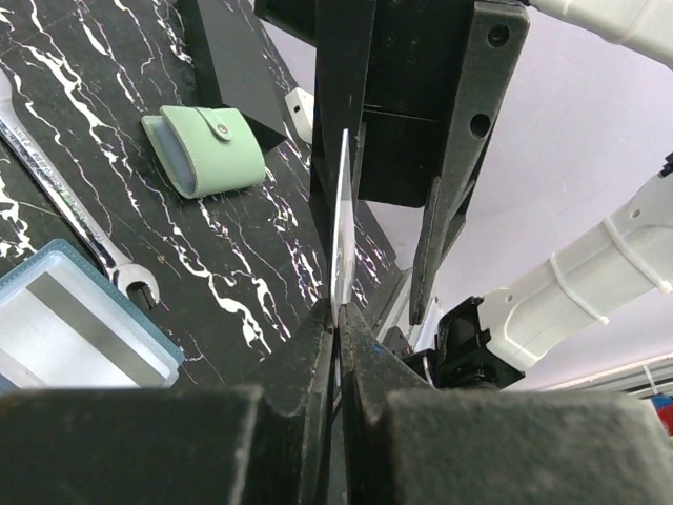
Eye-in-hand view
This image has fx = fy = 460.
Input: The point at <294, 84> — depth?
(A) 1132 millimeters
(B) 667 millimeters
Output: B
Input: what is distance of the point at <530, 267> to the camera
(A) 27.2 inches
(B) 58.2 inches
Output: A
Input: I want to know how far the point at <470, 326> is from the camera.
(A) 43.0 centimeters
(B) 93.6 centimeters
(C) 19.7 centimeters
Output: A
